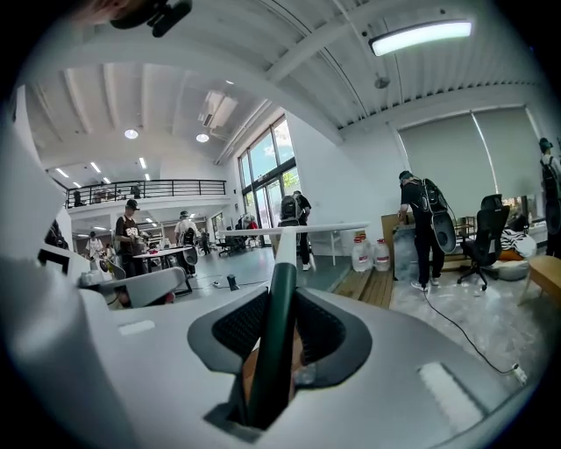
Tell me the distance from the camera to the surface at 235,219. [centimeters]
approximately 635 centimeters
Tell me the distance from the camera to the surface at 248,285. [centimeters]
approximately 198 centimeters
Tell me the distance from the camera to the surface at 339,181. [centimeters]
approximately 261 centimeters
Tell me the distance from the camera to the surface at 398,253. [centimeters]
approximately 154 centimeters
